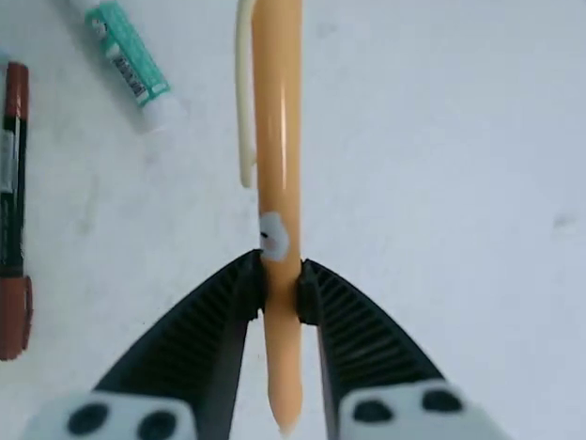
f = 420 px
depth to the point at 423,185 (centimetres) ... 31.0
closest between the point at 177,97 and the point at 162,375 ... point at 162,375
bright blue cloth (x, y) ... no bright blue cloth in view
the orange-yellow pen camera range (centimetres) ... 10.7
